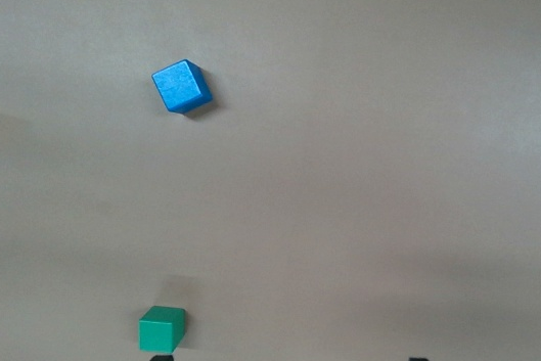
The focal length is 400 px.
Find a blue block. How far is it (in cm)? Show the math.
Location: (183, 89)
Opposite edges: (162, 97), (202, 77)
Size in pixels = sqrt((202 - 162)^2 + (97 - 77)^2) = 45 px
Actual size ≈ 5.7 cm
Distance from the camera = focal length * actual size / size in pixels = 400 * 5.7 / 45 = 50.7 cm
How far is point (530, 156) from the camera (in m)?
0.560
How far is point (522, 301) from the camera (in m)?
0.607
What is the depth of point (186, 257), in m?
0.591
